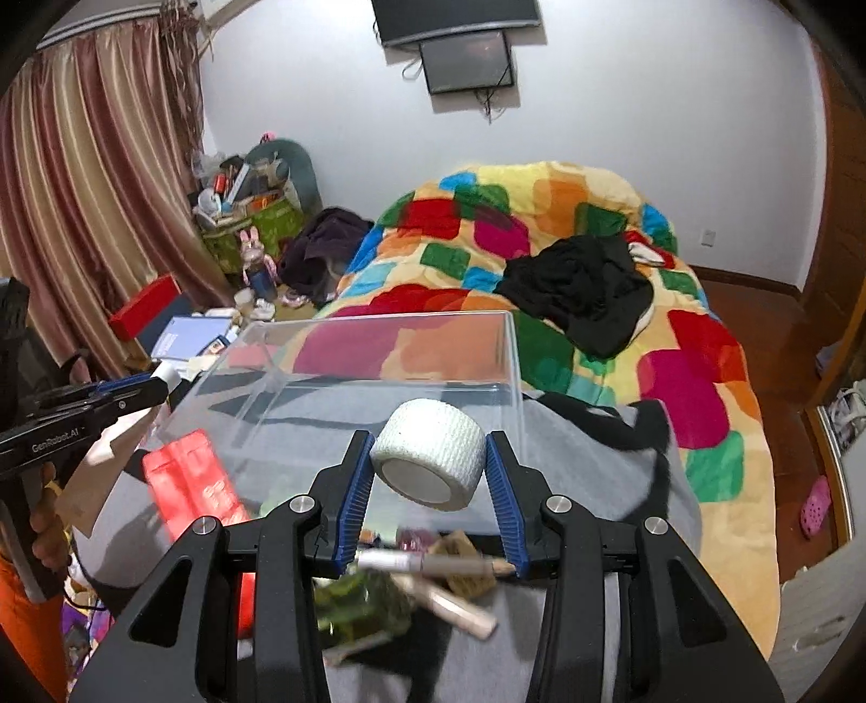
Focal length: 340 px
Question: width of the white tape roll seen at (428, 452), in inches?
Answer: 1.5

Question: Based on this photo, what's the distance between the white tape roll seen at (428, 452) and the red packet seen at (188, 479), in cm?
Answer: 16.3

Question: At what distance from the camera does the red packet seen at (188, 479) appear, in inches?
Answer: 6.2

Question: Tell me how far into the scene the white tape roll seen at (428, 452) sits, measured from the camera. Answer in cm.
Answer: 10.4

